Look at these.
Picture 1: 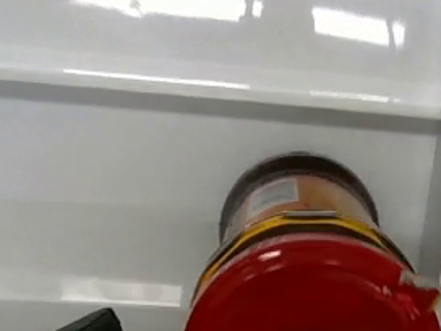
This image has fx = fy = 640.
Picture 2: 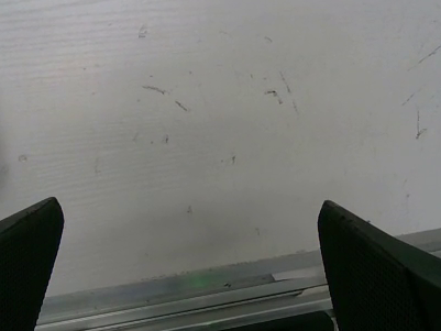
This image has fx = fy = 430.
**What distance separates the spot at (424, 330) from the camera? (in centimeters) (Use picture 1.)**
14.2

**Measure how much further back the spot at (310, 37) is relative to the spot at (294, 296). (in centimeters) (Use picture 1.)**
12.3

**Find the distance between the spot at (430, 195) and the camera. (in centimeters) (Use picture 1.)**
27.1

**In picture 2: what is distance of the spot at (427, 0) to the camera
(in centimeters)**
32.3

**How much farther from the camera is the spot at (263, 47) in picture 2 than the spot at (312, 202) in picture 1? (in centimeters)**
12.1

